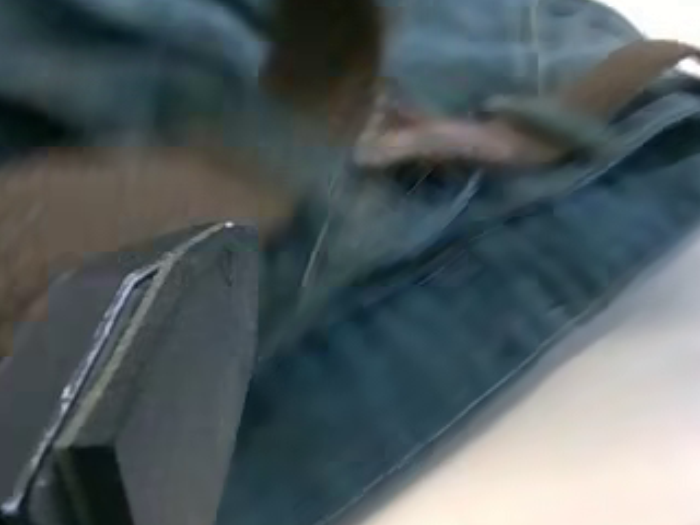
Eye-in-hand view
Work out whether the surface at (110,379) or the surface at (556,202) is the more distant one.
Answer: The surface at (556,202).
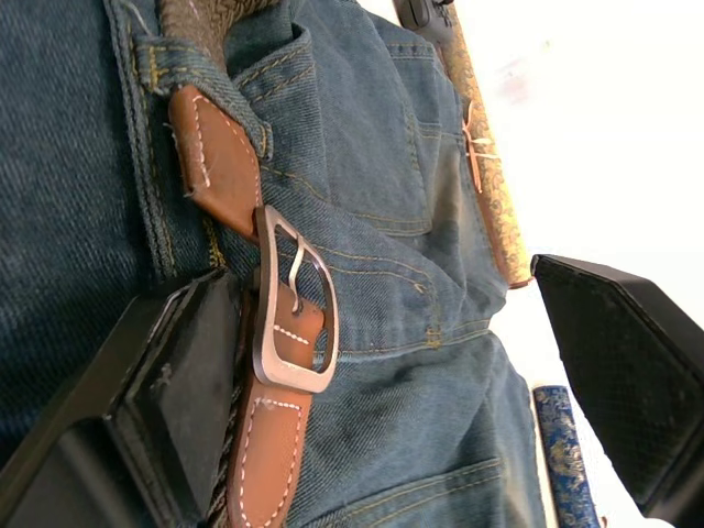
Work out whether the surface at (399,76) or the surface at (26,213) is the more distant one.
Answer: The surface at (399,76).
